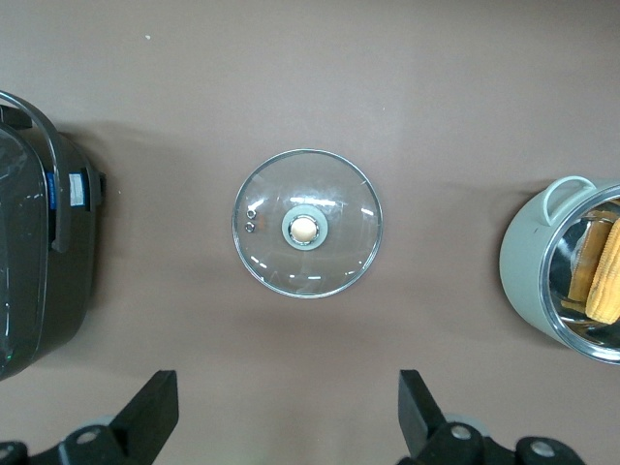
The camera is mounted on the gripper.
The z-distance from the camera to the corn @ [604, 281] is 49 cm.
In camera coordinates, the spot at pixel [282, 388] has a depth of 64 cm.
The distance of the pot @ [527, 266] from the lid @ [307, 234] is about 31 cm.
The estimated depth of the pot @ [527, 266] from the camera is 51 cm.
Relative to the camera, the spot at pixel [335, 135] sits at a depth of 59 cm.
